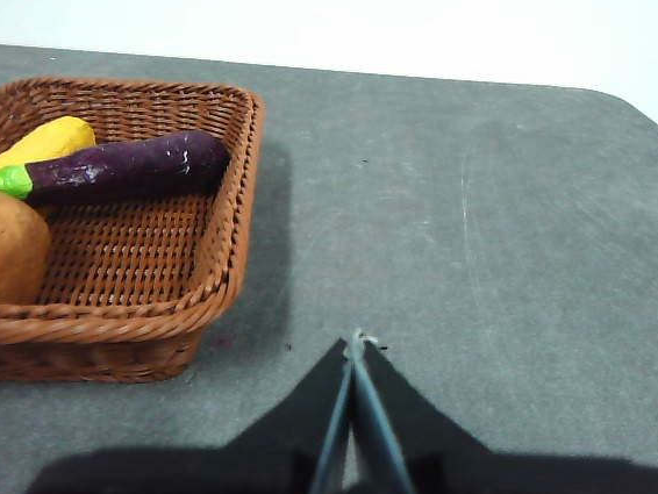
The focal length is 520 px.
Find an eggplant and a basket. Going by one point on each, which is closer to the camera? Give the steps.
Eggplant: at (178, 163), depth ≈ 35.5 cm
Basket: at (142, 272), depth ≈ 31.5 cm
Comparison: 31.5 < 35.5
Closer to the camera: basket
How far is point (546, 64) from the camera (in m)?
0.710
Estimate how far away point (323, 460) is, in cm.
8.0
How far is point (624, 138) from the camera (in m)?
0.596
